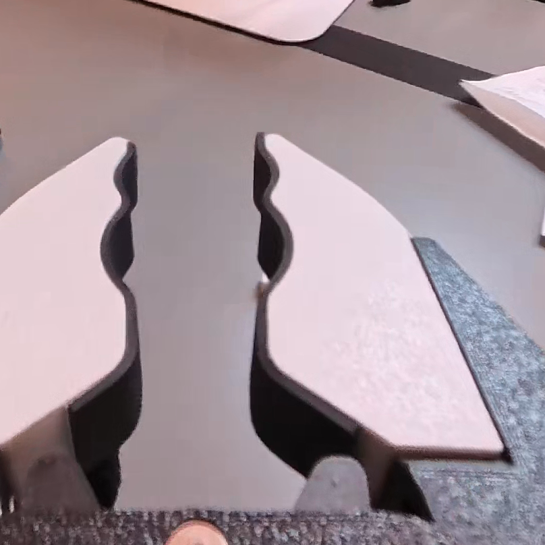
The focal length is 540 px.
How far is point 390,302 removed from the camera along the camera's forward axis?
8.7 cm

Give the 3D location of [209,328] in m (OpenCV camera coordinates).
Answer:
(-0.029, 0.021, 0.239)

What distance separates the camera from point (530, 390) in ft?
0.255

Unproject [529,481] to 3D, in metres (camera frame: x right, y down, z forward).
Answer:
(0.027, 0.021, 0.069)

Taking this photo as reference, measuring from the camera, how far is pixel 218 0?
1.357ft

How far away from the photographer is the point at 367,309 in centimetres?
8.5

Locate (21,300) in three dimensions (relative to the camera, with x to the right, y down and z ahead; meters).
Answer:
(-0.038, 0.004, 0.079)

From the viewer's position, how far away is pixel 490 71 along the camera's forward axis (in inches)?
15.43

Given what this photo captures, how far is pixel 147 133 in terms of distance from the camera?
1.020 ft

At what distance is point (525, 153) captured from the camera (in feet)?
1.112

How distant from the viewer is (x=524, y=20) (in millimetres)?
447

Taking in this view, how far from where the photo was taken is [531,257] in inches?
11.34
